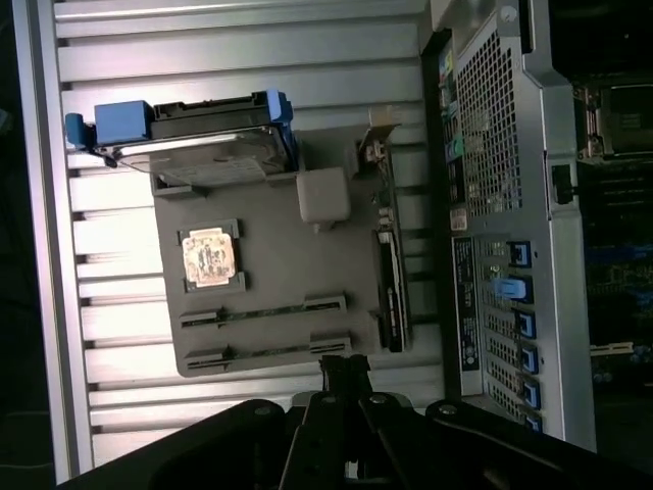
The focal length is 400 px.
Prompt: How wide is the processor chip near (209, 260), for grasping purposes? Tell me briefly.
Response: Roughly 1.8 inches.

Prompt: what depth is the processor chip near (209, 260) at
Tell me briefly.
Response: I'd estimate 13.7 inches.

